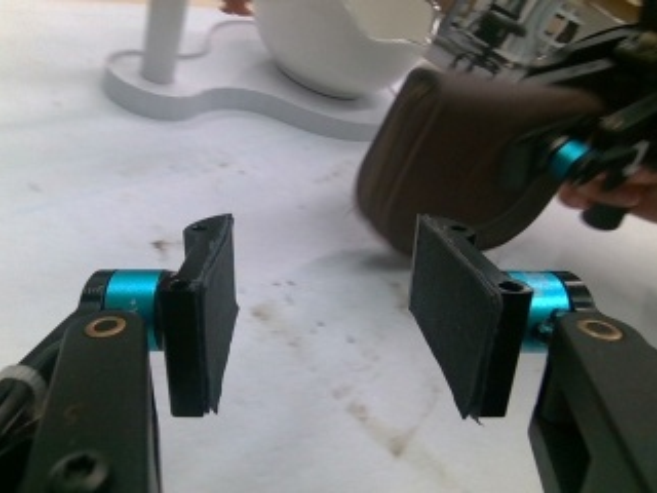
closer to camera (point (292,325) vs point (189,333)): point (189,333)
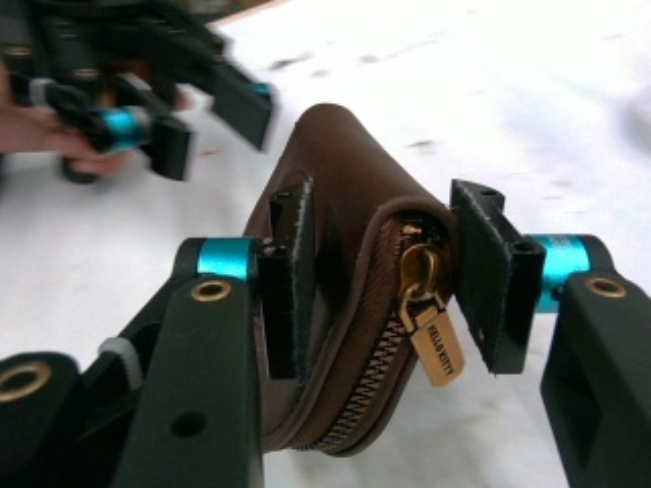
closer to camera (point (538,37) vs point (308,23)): point (538,37)
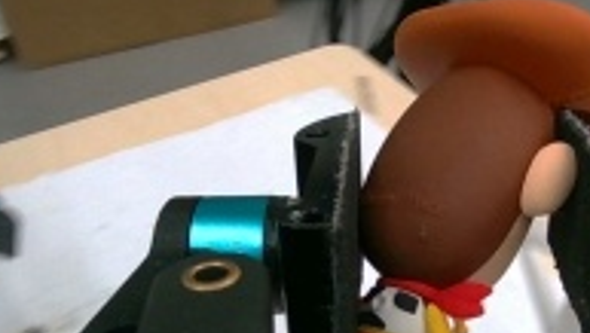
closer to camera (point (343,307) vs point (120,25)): point (343,307)
